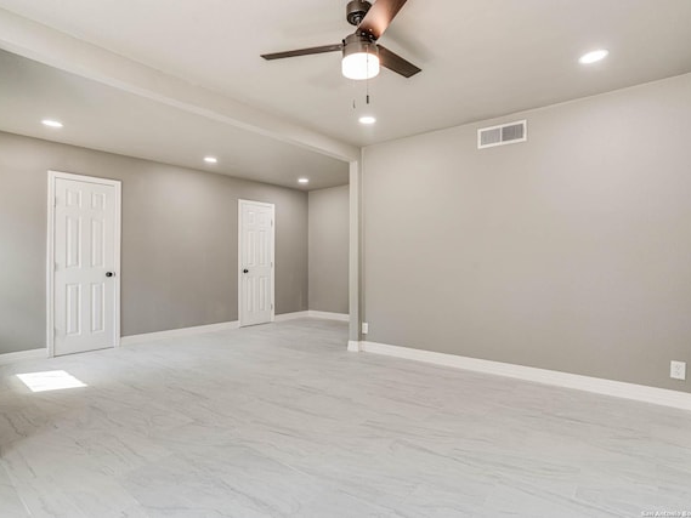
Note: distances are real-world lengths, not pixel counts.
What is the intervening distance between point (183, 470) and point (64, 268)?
160 inches

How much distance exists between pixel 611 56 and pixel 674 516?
2976 millimetres

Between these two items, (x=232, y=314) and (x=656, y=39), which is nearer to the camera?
(x=656, y=39)

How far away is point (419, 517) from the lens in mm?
1785

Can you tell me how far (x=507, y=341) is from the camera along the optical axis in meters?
3.98

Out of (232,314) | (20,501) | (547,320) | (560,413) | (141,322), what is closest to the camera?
(20,501)

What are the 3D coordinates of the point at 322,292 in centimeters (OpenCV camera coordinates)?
(-48, 72, 818)

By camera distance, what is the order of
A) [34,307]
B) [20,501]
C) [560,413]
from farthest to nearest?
[34,307] > [560,413] > [20,501]

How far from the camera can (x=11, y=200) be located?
4.68m

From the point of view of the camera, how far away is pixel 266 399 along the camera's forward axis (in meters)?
3.35

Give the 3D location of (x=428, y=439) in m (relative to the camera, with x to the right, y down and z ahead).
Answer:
(0.56, 1.22, 2.56)

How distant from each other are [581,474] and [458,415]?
96 centimetres

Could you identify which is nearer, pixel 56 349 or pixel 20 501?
pixel 20 501

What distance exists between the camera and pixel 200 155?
5.61m

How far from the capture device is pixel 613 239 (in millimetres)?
3374

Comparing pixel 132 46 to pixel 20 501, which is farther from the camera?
pixel 132 46

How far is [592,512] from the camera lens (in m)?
1.79

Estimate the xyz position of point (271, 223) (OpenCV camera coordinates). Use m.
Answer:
(-1.47, -0.70, 7.68)

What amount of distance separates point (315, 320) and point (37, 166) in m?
4.97

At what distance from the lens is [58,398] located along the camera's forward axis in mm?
3431

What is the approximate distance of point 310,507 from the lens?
187 centimetres

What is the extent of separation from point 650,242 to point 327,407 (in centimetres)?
308

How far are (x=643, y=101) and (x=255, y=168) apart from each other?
507cm
